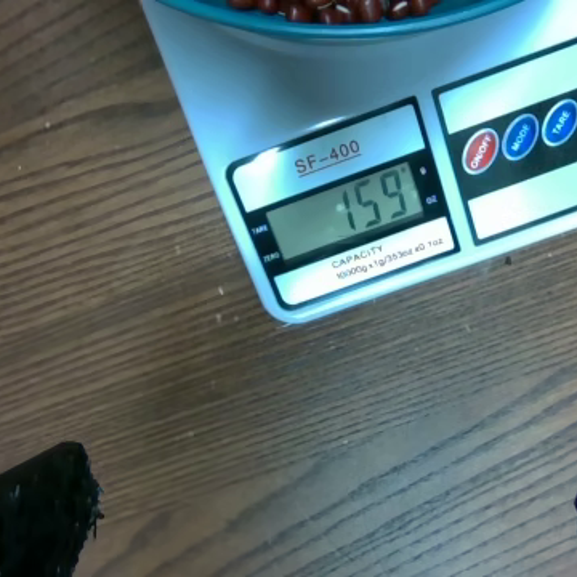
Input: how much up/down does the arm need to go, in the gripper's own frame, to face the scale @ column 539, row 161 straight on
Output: up by 3.3 centimetres
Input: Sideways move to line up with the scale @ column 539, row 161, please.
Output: right by 6.6 centimetres
